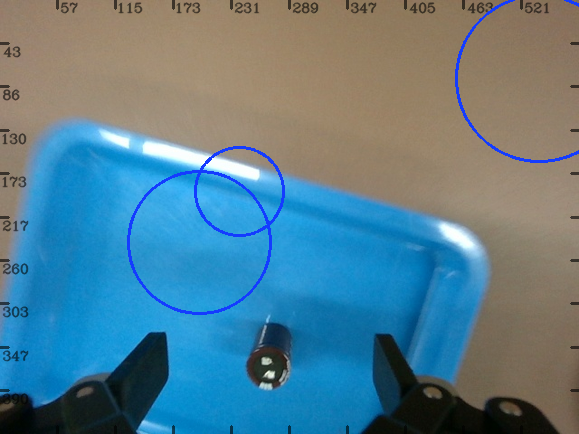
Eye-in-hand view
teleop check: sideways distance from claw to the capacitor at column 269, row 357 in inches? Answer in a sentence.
The TCP must translate sideways to align with the capacitor at column 269, row 357, by 0.2 inches left.
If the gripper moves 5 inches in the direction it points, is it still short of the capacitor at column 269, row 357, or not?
No
